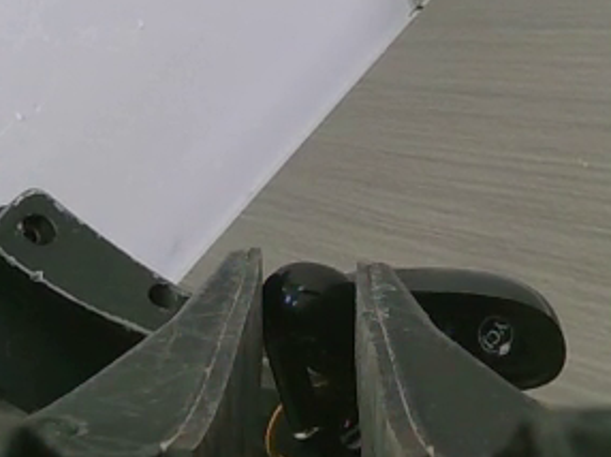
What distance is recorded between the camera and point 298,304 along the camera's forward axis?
15.4 cm

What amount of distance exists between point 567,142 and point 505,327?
1.497 feet

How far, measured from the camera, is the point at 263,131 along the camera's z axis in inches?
32.10

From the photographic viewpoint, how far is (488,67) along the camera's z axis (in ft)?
2.29

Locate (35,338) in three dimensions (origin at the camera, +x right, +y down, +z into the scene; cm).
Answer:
(-6.0, 2.4, 18.8)

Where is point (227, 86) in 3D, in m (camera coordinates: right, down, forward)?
(-0.073, -0.133, 0.780)

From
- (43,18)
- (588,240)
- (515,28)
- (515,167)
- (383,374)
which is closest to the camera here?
(383,374)

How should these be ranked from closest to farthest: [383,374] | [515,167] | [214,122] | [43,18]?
1. [383,374]
2. [515,167]
3. [43,18]
4. [214,122]

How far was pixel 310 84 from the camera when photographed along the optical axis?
2.767 feet

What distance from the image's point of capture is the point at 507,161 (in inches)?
23.81

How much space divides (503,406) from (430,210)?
1.736 feet

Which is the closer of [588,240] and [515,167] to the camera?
[588,240]

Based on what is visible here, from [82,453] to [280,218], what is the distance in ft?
2.14

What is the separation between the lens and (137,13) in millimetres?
706

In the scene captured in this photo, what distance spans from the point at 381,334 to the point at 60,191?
622 mm

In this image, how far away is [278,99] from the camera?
32.29 inches

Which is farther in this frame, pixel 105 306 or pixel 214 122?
pixel 214 122

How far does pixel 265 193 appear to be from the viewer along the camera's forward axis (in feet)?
2.39

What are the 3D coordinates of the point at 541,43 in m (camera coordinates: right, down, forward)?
(0.196, -0.154, 0.685)

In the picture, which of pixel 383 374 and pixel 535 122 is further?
pixel 535 122

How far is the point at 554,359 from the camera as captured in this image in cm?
16.4

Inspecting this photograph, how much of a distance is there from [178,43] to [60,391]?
0.59 meters

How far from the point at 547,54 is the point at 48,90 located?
1.327ft
